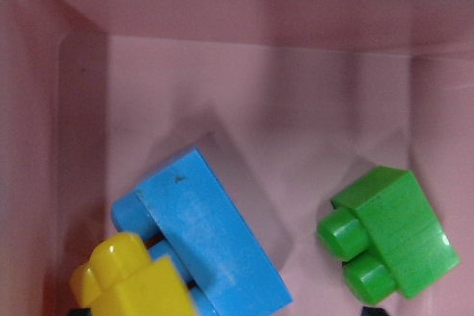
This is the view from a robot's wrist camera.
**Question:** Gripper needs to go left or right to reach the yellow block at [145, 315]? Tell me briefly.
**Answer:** In this image, the yellow block at [145, 315] sits on the gripper's left.

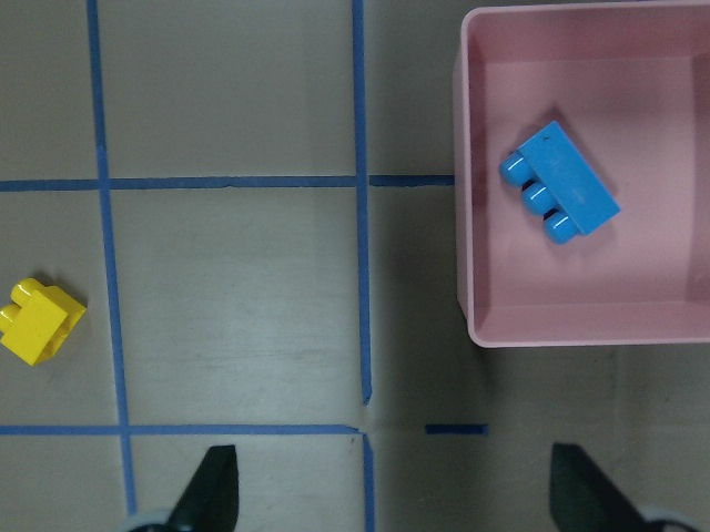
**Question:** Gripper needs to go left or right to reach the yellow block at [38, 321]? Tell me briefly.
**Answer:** In this image, the yellow block at [38, 321] sits on the gripper's left.

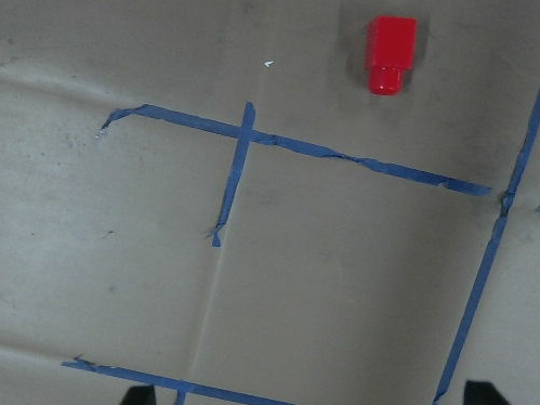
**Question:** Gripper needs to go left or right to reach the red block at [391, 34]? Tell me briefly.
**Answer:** In this image, the red block at [391, 34] sits on the gripper's right.

